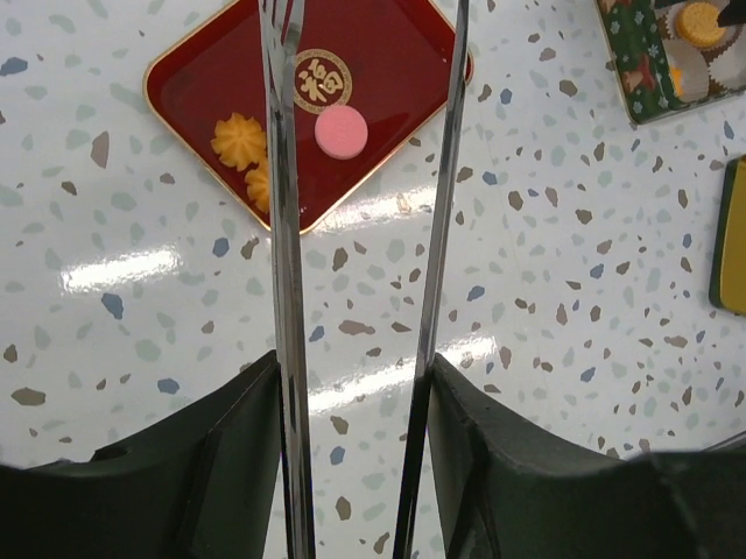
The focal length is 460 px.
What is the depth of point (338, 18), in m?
0.384
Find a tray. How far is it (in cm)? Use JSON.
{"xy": [385, 58], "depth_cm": 39.4}
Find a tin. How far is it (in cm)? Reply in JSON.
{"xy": [653, 70], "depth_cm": 42.3}
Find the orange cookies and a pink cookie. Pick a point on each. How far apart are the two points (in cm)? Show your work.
Orange cookies: at (238, 138), depth ≈ 34.8 cm
Pink cookie: at (340, 131), depth ≈ 37.6 cm
Gap in the image plane ≈ 7.8 cm
Depth gap = 37.6 − 34.8 = 2.8 cm
Distance = √(gap in the image plane² + depth gap²) = √(7.8² + 2.8²) = 8.3 cm
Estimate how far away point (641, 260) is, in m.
0.465
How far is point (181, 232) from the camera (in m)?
0.351
